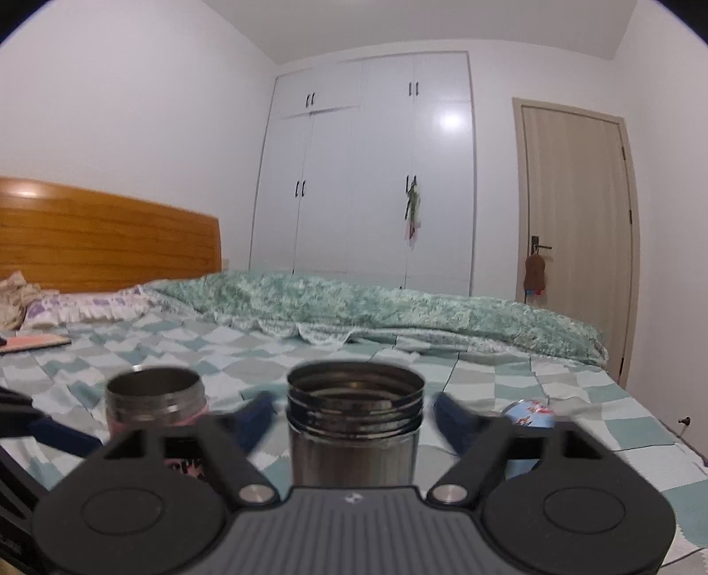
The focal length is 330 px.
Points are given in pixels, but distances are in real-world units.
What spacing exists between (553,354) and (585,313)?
1346 millimetres

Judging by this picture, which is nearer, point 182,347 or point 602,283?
point 182,347

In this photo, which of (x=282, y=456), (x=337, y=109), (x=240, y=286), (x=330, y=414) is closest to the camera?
(x=330, y=414)

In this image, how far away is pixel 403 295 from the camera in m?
1.08

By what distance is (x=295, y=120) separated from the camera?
7.867 ft

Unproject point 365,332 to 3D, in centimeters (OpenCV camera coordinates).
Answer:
(3.0, 3.9, 96.7)

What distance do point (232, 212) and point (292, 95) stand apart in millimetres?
1218

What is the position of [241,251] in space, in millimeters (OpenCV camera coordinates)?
(-914, -547, 2512)

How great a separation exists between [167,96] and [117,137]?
0.48 meters

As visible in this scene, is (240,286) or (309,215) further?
(309,215)

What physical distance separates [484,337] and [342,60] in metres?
2.70

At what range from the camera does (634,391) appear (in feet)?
5.21

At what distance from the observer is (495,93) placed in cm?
184.0

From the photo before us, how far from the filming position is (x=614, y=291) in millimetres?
1685

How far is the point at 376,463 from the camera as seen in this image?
0.361 feet

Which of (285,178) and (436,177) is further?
(285,178)

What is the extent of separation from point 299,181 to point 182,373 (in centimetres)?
247.1

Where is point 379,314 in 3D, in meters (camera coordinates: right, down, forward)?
(0.076, -0.013, 1.025)

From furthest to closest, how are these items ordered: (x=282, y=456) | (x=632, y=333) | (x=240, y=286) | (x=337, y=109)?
(x=337, y=109) > (x=632, y=333) > (x=240, y=286) > (x=282, y=456)

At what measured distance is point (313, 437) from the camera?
112mm

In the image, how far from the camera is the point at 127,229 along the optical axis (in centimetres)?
141.6

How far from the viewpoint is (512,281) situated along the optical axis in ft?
6.38

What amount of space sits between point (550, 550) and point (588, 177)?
2478 mm
